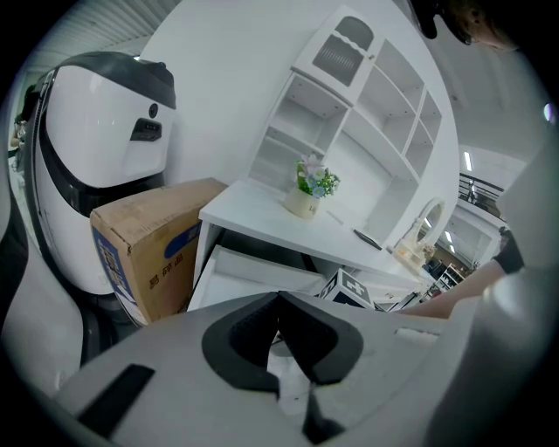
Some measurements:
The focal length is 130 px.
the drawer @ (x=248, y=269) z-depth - 33.6 cm
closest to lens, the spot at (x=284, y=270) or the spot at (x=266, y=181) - the spot at (x=284, y=270)
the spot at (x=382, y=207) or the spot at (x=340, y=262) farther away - the spot at (x=382, y=207)
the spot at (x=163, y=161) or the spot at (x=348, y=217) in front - the spot at (x=163, y=161)
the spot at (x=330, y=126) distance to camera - 52.6 cm
